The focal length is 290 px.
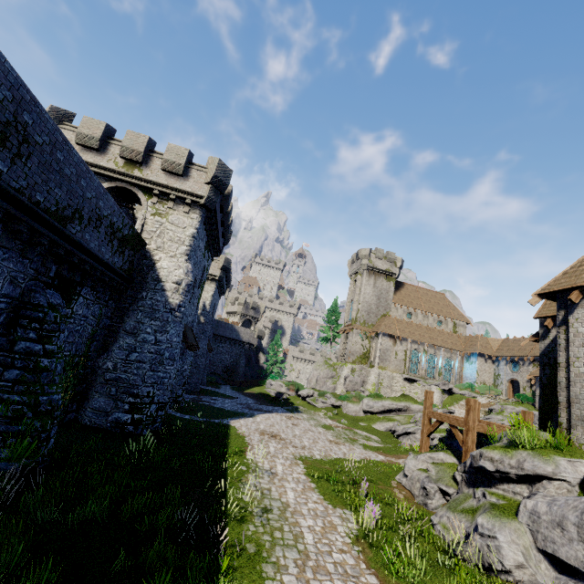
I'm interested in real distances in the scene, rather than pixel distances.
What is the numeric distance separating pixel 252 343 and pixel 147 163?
141 ft

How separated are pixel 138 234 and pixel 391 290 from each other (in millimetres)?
43869

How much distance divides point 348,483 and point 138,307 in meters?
14.5

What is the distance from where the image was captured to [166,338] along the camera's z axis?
16734mm

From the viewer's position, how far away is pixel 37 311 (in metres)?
9.87

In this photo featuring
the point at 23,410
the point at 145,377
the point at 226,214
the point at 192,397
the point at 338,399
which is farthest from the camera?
the point at 338,399

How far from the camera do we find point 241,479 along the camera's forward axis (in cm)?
1184

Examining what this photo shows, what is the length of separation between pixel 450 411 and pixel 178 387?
27190mm

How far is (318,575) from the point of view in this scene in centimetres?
722

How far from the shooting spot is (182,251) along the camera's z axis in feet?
60.1

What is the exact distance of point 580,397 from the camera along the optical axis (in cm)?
1047

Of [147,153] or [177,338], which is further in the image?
[147,153]

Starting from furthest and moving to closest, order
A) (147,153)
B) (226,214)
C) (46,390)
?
(226,214) > (147,153) > (46,390)

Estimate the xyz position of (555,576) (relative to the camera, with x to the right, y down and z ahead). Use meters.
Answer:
(6.71, 7.24, 7.44)

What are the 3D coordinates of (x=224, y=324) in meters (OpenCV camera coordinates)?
(-12.48, 5.95, 53.62)

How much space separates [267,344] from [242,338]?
867 inches

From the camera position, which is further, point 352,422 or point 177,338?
point 352,422

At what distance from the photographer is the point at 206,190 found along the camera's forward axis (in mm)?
18969

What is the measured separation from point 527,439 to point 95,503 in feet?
45.0

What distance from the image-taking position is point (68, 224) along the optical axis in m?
10.3

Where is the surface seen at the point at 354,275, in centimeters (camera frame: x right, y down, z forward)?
(1179, -318, 5506)

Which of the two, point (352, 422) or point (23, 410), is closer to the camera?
point (23, 410)

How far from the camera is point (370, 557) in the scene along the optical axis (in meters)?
8.36
